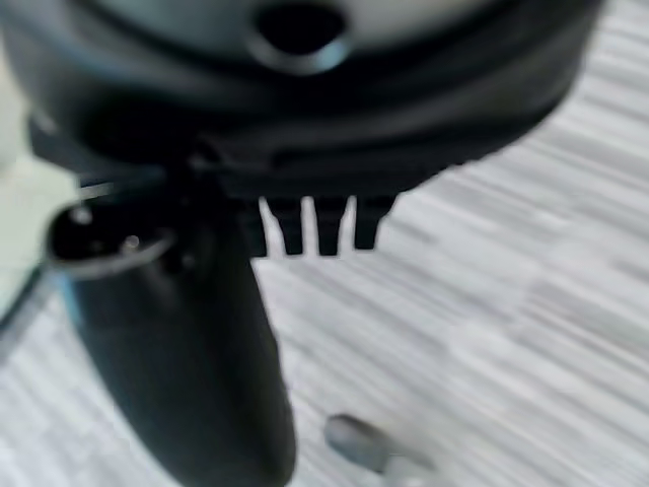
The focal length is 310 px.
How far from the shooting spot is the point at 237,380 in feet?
0.281

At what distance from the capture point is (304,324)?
0.627 m

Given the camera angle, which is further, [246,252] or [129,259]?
[246,252]

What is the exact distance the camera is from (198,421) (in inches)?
3.28

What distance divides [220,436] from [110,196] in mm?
71

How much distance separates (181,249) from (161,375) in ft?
0.107

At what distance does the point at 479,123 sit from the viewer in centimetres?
6.1

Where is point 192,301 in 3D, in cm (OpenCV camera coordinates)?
(-3.1, 1.1, 7.2)

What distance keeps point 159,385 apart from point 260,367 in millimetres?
27

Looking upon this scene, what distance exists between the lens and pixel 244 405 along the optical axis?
0.089 meters

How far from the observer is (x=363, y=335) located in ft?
1.941

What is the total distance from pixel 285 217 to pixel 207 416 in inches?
3.33

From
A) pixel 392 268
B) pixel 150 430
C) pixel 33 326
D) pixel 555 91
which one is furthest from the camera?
pixel 33 326

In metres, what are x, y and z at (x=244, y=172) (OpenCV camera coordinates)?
(-0.017, -0.018, 0.066)

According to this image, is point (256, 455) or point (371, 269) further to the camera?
point (371, 269)

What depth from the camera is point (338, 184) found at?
0.241ft

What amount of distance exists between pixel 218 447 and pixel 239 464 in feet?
0.037

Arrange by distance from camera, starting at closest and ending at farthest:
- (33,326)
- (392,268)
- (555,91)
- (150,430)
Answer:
(555,91) → (150,430) → (392,268) → (33,326)

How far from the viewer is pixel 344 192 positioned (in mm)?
78

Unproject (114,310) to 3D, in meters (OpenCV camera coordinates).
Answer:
(-0.045, 0.012, 0.065)

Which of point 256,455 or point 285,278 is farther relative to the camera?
point 285,278

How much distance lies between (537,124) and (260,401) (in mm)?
103

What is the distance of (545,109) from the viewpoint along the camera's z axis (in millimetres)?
65
